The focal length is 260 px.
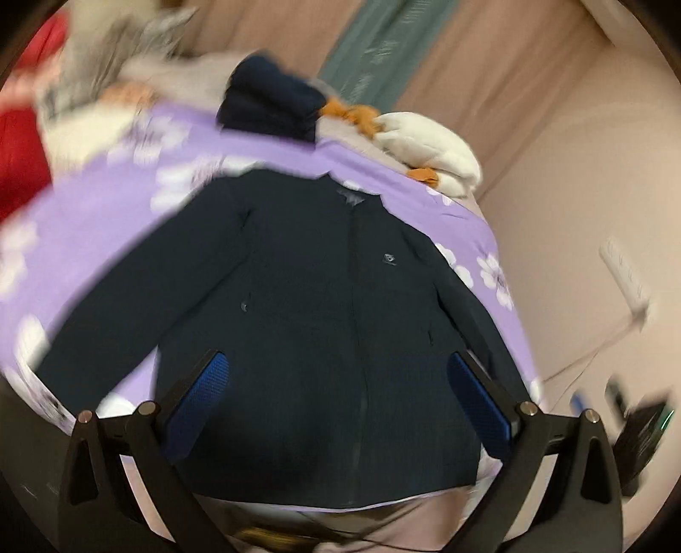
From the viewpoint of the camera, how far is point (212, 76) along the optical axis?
68.1 cm

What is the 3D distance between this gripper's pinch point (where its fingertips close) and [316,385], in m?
0.199

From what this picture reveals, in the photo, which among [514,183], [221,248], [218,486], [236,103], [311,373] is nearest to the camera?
[218,486]

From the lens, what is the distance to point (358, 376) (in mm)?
336

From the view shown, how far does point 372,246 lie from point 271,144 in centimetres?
41.8

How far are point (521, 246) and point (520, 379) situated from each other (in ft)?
3.269

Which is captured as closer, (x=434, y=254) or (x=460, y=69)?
(x=434, y=254)

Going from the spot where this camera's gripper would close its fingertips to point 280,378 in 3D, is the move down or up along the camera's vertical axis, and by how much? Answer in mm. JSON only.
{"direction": "down", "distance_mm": 84}

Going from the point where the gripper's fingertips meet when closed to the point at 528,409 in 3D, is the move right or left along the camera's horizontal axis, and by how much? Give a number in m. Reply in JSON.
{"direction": "right", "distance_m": 0.063}

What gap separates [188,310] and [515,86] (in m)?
1.822

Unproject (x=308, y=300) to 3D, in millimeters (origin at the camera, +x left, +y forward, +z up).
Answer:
(49, 383, -33)

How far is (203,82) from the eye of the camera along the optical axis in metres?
0.615

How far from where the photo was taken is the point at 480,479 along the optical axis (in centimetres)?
30.2

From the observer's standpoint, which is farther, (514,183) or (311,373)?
(514,183)

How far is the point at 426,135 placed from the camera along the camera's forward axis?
2.702ft

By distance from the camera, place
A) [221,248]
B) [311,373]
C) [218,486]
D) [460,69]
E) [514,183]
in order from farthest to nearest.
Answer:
[514,183] > [460,69] > [221,248] > [311,373] > [218,486]

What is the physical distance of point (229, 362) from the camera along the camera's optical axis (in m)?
0.272

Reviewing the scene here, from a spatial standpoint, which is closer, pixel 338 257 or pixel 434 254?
pixel 338 257

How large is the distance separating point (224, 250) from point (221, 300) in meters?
0.081

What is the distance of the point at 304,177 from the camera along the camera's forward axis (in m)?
0.588

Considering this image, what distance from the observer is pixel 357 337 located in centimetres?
38.0

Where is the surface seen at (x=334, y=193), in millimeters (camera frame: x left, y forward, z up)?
(16, 603, 202)

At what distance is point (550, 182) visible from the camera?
105.2 cm

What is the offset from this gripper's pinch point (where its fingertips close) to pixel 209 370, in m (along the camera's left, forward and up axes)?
(0.053, -0.040, -0.002)

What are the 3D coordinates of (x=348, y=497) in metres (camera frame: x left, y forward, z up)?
(-0.008, 0.227, -0.258)

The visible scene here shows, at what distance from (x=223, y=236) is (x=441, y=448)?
462 mm

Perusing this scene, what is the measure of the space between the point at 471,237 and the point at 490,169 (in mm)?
949
